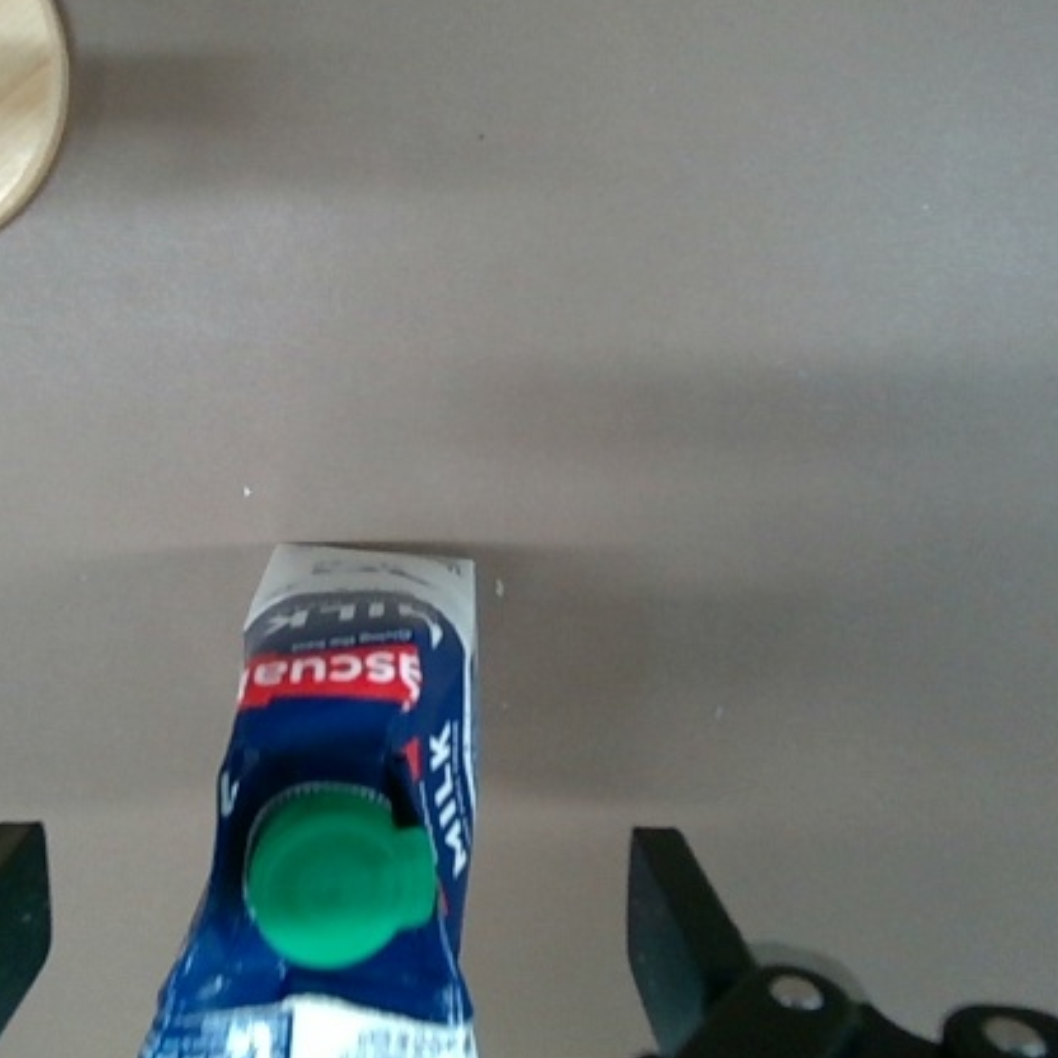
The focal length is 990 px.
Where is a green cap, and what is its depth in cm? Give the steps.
Pixel: (336, 876)
Opposite edges: (253, 916), (421, 832)
Span in the image = √((421 - 253)² + (916 - 832)²) = 188 px
True span ≈ 3.5 cm
Distance from the camera = focal length · true span / span in the image = 990 · 3.5 / 188 = 18.4 cm
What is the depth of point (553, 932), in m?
0.402
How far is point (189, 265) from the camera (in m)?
0.353
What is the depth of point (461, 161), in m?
0.345
